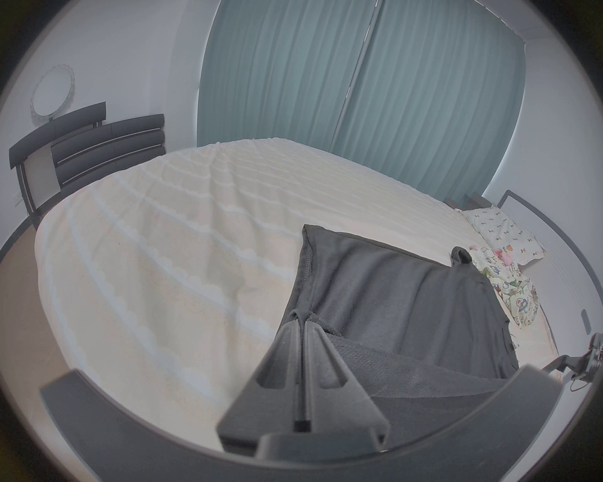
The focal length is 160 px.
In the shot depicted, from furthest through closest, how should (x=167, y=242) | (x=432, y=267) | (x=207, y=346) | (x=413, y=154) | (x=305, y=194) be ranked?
(x=413, y=154), (x=305, y=194), (x=432, y=267), (x=167, y=242), (x=207, y=346)

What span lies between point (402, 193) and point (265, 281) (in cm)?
88.3

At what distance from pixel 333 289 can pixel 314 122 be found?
5.297 ft

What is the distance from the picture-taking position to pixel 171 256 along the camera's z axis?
6.84 inches

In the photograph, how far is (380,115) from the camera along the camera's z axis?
109.6cm

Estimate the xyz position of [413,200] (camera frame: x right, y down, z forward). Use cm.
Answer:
(59.5, -21.7, 74.7)

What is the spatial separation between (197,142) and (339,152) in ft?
5.890

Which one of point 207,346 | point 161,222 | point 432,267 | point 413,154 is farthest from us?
point 413,154

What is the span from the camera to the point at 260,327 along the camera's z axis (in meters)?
0.146

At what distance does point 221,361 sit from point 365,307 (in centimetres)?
16.0

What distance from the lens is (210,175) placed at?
366 mm

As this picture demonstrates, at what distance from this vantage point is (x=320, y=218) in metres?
0.331

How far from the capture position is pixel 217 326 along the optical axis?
132 millimetres

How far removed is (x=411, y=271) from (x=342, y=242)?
13.5 centimetres

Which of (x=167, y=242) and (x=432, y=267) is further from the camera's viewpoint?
(x=432, y=267)

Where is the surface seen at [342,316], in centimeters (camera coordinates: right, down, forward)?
(4.4, 8.0, 16.0)

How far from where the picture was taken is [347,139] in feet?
4.301

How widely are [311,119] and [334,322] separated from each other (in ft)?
5.482

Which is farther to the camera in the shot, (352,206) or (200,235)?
(352,206)

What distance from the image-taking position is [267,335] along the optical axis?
14.2 cm

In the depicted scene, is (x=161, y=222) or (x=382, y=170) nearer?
(x=161, y=222)

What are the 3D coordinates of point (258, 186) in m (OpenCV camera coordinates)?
(-0.104, -0.134, 0.380)

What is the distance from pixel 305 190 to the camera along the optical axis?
16.86 inches
